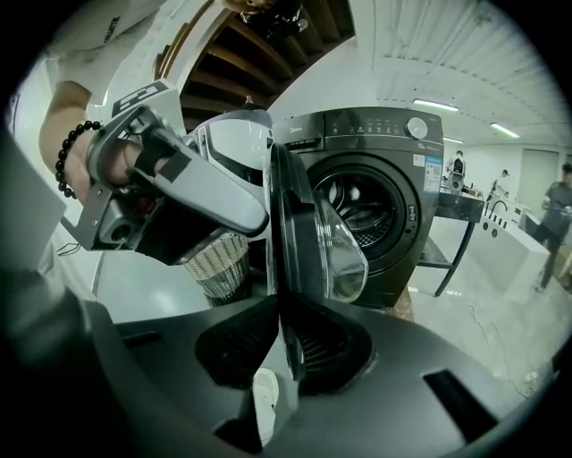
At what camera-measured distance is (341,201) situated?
85.1 centimetres

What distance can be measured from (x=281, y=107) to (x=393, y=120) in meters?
1.864

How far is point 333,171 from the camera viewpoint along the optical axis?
0.420 metres

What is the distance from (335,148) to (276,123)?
9.70 inches

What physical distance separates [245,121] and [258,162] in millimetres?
250

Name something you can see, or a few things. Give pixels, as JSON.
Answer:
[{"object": "dark grey front-loading washing machine", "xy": [380, 193]}]

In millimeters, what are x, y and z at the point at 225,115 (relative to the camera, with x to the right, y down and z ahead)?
(-362, -651, 606)

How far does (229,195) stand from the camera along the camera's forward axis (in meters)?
0.077

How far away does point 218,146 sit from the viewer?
0.663 metres

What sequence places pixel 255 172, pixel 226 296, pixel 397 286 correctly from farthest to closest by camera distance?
1. pixel 255 172
2. pixel 226 296
3. pixel 397 286

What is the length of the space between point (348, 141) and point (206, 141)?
78.8 centimetres

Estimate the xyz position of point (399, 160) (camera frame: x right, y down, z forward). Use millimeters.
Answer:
(328, -201, 308)

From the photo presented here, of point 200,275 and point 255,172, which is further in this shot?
point 255,172

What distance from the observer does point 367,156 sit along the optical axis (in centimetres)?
35.0

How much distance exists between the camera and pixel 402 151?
0.960ft

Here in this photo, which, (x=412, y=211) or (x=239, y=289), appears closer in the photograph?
(x=412, y=211)

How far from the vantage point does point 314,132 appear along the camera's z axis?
38.6 cm

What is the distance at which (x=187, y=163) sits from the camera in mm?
64
